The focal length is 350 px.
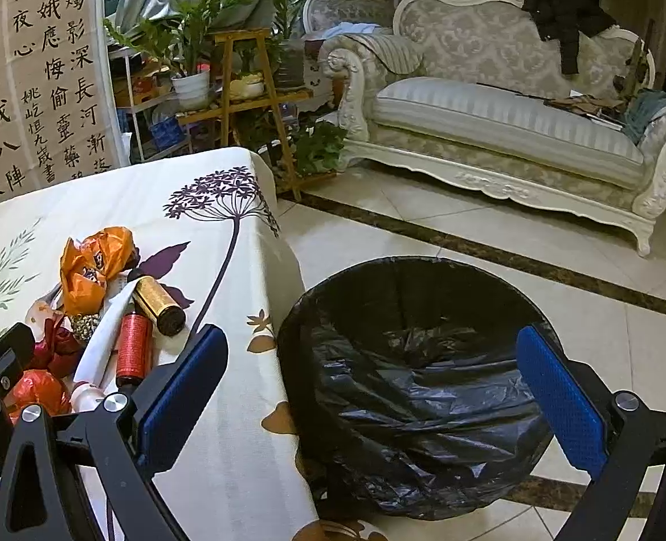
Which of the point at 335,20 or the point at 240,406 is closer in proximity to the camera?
the point at 240,406

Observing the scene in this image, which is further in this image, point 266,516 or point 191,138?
point 191,138

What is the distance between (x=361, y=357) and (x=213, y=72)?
1309 millimetres

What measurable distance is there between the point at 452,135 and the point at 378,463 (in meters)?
1.392

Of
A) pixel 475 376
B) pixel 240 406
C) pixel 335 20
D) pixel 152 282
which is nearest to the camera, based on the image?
pixel 240 406

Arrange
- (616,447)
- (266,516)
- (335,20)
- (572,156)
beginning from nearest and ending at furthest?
(616,447), (266,516), (572,156), (335,20)

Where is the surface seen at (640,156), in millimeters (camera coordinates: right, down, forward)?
(1249, -433, 969)

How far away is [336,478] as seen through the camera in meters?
0.219

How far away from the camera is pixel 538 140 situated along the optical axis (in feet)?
3.839

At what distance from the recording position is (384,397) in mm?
333

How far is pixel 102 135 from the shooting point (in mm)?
936

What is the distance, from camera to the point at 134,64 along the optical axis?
3.976ft

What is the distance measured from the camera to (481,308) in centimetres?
38.9

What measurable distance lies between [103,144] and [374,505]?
1242mm

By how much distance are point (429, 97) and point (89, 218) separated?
1405 mm

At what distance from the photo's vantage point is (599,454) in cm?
5.2

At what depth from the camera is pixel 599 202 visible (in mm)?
1182

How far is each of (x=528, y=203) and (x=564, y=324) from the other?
0.640 m

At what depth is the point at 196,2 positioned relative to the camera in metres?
0.967

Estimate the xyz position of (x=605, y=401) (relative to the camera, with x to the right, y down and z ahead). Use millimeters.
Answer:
(64, 35, 62)

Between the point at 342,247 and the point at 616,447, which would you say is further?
the point at 342,247

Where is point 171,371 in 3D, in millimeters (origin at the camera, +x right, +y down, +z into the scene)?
(-44, 28, 87)

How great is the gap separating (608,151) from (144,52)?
179.8 centimetres
